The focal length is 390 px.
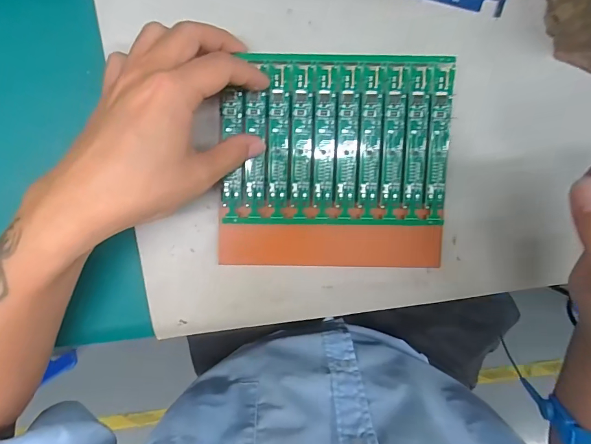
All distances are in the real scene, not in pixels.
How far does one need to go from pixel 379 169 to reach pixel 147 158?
0.167m

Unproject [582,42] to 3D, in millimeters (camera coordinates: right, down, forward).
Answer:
(200, -126, 287)

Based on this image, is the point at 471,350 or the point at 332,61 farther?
the point at 471,350

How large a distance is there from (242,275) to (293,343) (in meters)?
0.155

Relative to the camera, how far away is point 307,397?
13.36 inches

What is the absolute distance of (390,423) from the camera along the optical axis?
321 millimetres

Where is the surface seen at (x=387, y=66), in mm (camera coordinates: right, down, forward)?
(65, -111, 281)

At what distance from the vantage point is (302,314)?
0.309 meters

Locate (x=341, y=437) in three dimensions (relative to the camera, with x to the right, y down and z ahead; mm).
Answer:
(36, 171, 310)

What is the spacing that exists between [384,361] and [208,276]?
218 mm

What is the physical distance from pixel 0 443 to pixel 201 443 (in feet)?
0.426

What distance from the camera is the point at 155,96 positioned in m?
0.204

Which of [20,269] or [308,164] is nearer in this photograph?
[20,269]

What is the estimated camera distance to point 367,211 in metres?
0.295

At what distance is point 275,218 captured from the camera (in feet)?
0.952

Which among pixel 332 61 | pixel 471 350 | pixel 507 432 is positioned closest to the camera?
pixel 332 61

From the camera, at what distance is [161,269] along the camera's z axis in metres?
0.293

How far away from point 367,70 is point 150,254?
0.691 feet

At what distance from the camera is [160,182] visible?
210mm

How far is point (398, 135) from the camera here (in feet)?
0.944

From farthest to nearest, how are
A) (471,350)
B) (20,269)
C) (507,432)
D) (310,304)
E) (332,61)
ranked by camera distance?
(471,350) → (507,432) → (310,304) → (332,61) → (20,269)

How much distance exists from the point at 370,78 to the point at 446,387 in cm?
31.8
